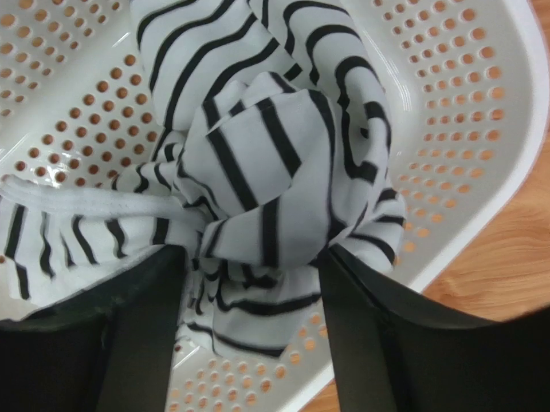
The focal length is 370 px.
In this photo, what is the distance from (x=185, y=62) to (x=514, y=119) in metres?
0.180

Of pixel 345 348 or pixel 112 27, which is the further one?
pixel 112 27

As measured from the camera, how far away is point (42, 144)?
22.5cm

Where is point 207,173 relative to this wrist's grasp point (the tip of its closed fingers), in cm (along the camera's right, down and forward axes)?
(-1.6, -2.9, -1.1)

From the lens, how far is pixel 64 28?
18.4 cm

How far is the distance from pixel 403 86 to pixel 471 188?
9.1cm

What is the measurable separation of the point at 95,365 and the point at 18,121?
204mm

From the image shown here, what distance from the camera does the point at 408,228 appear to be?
0.228 meters

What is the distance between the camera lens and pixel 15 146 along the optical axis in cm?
21.9

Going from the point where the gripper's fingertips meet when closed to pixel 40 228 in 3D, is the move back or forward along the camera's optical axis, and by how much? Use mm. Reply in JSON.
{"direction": "forward", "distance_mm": 29}

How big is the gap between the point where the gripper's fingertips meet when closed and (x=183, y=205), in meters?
0.034

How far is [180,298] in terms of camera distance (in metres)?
0.133

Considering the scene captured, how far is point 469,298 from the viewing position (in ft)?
1.037

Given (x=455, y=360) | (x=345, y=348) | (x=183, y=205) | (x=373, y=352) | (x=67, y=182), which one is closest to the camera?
(x=455, y=360)

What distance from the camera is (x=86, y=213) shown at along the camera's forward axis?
0.165 meters

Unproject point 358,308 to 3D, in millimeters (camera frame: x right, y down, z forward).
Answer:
(20, 25, 91)

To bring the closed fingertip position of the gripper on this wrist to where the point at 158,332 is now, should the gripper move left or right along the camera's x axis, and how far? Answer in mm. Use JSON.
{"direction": "left", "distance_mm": 24}

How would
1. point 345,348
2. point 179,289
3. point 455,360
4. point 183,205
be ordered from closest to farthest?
point 455,360 → point 345,348 → point 179,289 → point 183,205

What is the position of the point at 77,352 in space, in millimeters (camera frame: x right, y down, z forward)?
(-32, 24, 58)

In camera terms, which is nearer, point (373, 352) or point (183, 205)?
point (373, 352)

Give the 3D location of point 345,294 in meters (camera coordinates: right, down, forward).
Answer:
(0.019, 0.025, 0.104)

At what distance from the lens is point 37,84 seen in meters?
0.199

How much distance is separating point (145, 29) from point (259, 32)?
0.060 meters

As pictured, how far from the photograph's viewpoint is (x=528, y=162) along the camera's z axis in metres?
0.204

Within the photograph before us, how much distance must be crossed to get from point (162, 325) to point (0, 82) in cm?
15.9

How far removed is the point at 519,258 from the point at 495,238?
0.031 metres

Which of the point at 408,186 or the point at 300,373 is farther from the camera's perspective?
the point at 408,186
